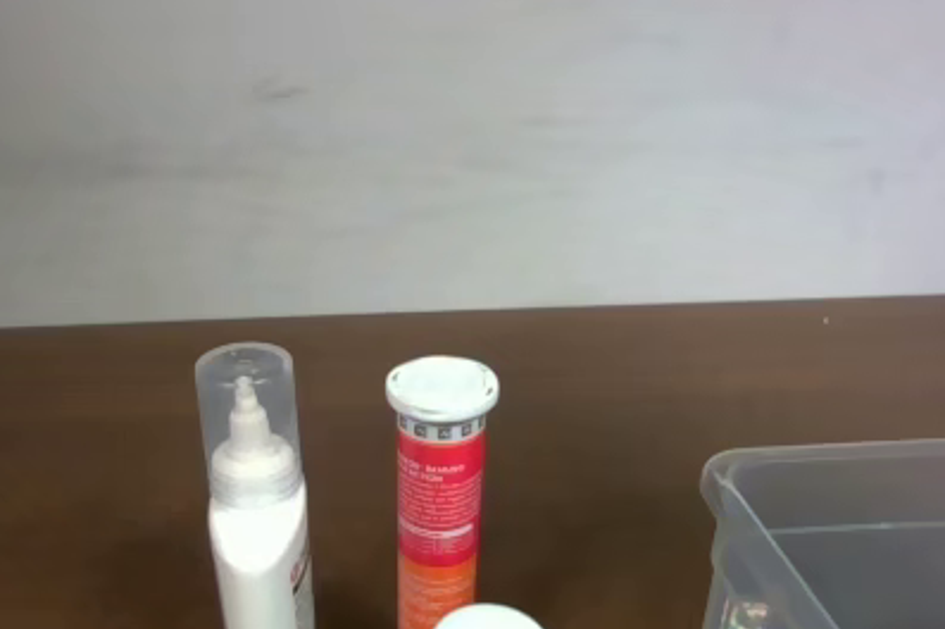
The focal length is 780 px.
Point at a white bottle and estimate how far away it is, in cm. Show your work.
Position in the image: (258, 508)
Edges: (214, 549), (306, 541)
Size in pixels = √((306 - 214)² + (549 - 541)²) = 92 px
Real size ≈ 2.9 cm
Distance = focal length · real size / size in pixels = 780 · 2.9 / 92 = 24.6 cm
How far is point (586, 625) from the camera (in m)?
0.33
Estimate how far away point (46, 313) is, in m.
0.62
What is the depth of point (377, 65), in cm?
53.7
